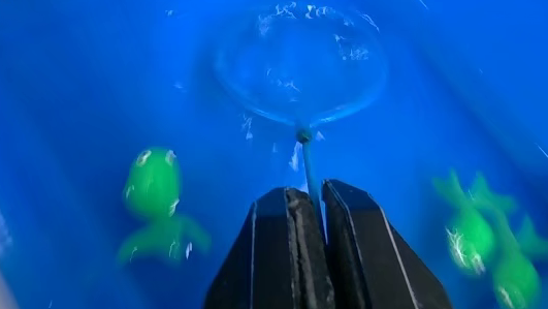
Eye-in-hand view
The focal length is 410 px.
- Measure longest side of the green fish at <152, 187>.
- About 0.9 inches.
- How wide is the green fish at <152, 187> from the gripper's point of view?
- Maybe 0.7 inches.
